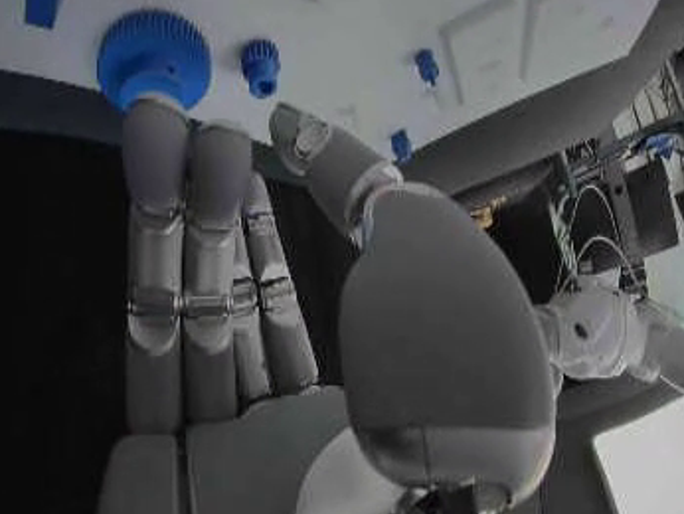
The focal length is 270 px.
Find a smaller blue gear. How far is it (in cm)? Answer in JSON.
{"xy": [259, 64], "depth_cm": 12.2}
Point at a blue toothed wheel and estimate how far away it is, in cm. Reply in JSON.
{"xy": [155, 60], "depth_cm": 9.8}
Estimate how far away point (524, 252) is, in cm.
215.6
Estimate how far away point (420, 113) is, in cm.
23.9
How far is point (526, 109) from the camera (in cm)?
27.4
